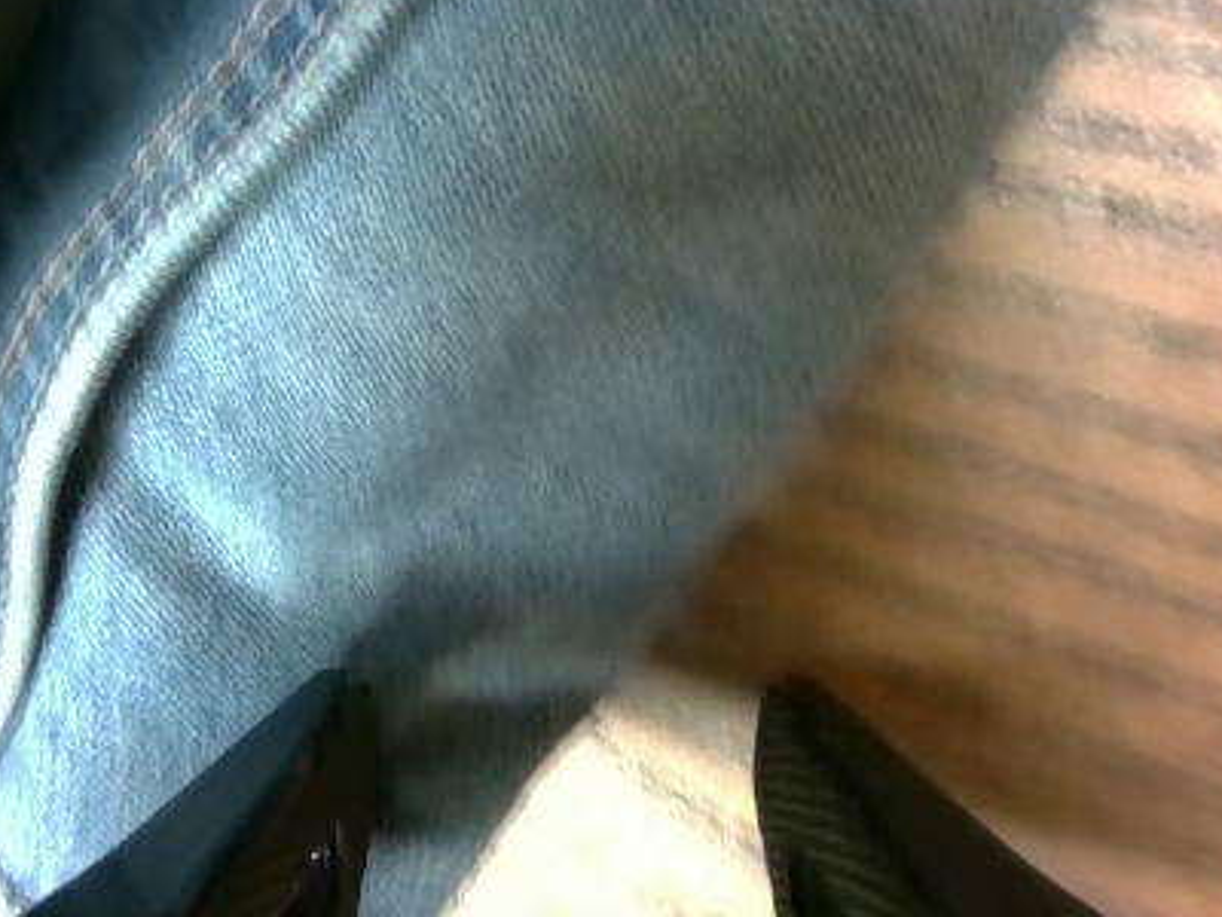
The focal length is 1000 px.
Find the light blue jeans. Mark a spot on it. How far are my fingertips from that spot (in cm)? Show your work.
Where the fingertips would meet: at (560, 726), depth ~ 9.5 cm
Light blue jeans: at (487, 157), depth ~ 9.6 cm
Ahead = object depth - fingertip depth = 9.6 - 9.5 = 0.1 cm
Right of the fingertips ~ -0.7 cm
Down from the fingertips ~ -5.5 cm
Total distance = sqrt(ahead**2 + right**2 + down**2) = sqrt(0.1**2 + (-0.7)**2 + (-5.5)**2) = 5.5 cm
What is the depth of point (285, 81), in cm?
10.0
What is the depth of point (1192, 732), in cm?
8.9
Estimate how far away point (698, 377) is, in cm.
9.6
